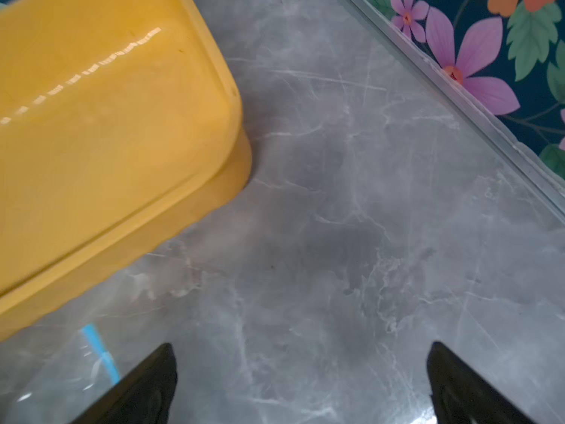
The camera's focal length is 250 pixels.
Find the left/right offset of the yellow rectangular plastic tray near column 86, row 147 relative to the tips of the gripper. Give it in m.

Looks like 0.227 m to the left.

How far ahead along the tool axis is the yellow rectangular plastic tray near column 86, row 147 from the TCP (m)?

About 0.206 m.

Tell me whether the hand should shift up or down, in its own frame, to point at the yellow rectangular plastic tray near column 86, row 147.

You'd move up.

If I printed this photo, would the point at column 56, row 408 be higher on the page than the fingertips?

No.

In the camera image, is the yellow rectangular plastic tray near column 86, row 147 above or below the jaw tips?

The yellow rectangular plastic tray near column 86, row 147 appears above the jaw tips in the camera image.

